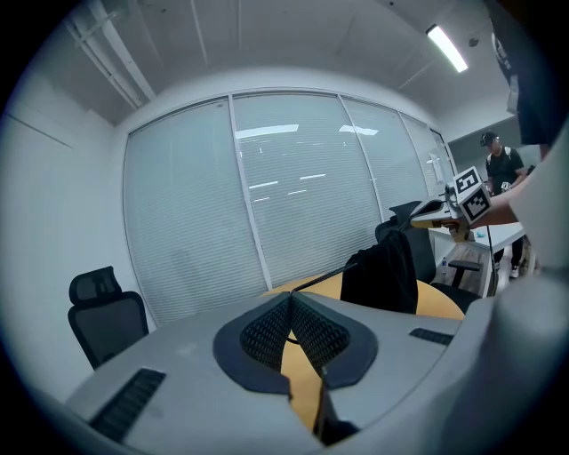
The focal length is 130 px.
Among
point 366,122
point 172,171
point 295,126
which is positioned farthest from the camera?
point 366,122

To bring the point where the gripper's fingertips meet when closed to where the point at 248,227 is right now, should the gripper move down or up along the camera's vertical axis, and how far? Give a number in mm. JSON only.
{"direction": "up", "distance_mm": 49}

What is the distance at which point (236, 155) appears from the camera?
861mm

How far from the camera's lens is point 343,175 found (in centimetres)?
100.0

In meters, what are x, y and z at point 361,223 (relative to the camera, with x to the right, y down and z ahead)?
(0.621, -0.031, 1.022)

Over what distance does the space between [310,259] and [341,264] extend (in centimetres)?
26.9

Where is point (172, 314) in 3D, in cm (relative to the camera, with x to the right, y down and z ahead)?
(-88.6, 67.8, 74.6)

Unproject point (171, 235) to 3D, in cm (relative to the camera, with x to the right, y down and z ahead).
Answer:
(-80.1, 6.1, 76.9)

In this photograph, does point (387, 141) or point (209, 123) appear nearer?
point (209, 123)

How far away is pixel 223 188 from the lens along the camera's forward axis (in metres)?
0.846

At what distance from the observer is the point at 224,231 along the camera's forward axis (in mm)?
843

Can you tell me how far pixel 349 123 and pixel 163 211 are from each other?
5.787 ft

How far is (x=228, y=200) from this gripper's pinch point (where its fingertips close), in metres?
0.872

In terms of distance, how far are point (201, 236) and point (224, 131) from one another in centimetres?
80.8

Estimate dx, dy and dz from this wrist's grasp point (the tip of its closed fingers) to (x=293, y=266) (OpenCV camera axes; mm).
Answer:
(47, 221, 812)

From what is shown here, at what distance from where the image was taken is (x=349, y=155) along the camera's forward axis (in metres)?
1.018

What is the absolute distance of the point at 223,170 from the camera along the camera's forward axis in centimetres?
84.6

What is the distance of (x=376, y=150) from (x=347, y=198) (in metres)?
0.675

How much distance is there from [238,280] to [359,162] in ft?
4.479

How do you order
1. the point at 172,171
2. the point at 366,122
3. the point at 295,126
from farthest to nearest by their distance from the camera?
the point at 366,122
the point at 295,126
the point at 172,171

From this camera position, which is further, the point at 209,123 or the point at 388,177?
the point at 388,177

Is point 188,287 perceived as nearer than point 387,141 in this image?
Yes

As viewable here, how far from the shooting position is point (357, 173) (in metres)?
1.026

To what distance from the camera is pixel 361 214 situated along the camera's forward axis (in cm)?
102.3

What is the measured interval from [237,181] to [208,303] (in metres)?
0.891

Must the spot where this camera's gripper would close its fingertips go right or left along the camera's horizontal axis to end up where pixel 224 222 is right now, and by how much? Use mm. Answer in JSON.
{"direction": "left", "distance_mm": 416}

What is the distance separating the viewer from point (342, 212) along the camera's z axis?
0.992 metres
